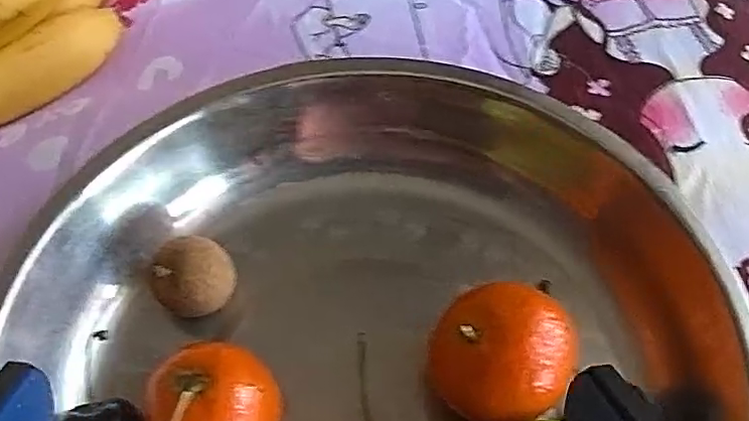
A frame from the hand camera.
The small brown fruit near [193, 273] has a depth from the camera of 0.18m.
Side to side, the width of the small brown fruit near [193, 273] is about 0.03m.
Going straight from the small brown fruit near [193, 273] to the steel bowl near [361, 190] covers 0.07m.
